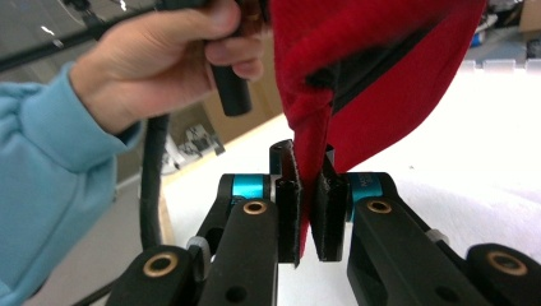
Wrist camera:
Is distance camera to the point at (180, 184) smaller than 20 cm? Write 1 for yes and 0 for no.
0
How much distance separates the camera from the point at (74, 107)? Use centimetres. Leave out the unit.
18.6
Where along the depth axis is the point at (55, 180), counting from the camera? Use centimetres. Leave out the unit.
19.8
